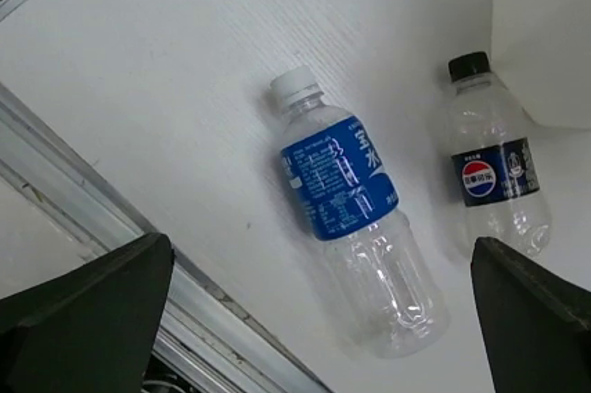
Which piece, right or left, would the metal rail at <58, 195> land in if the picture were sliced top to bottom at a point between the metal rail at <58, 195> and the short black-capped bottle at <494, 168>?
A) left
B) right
A
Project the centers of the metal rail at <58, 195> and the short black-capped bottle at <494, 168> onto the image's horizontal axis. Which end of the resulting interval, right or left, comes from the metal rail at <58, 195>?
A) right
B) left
B
